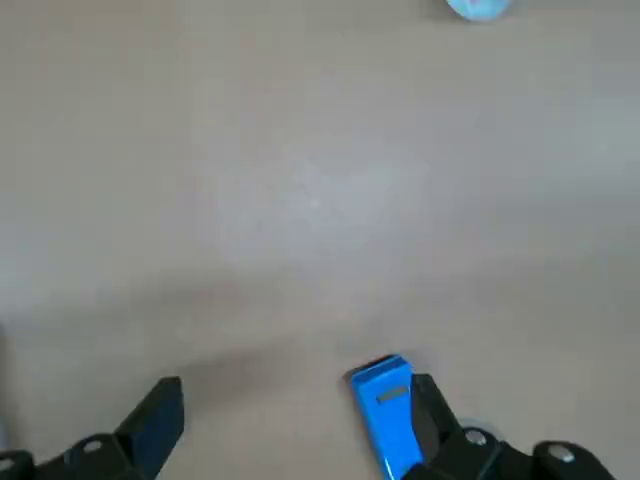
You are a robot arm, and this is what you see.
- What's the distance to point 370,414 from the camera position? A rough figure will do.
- 35 centimetres or so.
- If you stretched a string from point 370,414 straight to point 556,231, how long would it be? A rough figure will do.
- 27 centimetres
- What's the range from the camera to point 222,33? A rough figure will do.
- Maybe 36 centimetres.
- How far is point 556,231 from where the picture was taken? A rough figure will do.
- I'd estimate 41 centimetres.
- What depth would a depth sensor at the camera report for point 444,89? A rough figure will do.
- Somewhere near 39 centimetres.
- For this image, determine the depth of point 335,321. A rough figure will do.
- Depth: 37 centimetres.
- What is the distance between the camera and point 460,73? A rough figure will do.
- Close to 39 centimetres.
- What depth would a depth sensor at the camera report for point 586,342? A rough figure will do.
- Looks like 41 centimetres.
